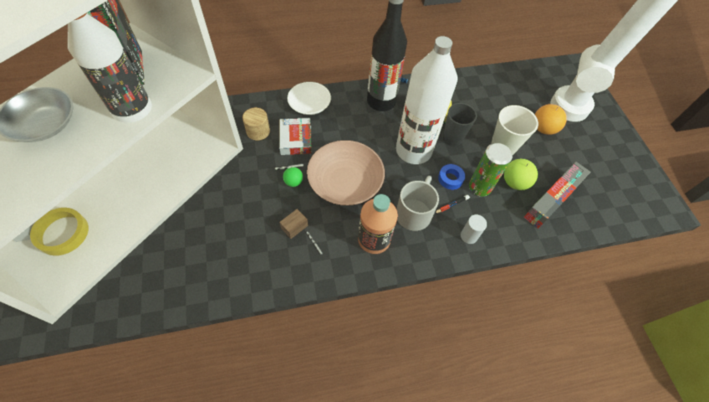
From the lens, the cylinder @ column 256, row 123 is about 96.4cm away.
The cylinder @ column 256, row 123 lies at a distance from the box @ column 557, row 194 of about 68.3cm.
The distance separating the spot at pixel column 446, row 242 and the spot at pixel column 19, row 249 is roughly 85.7cm.
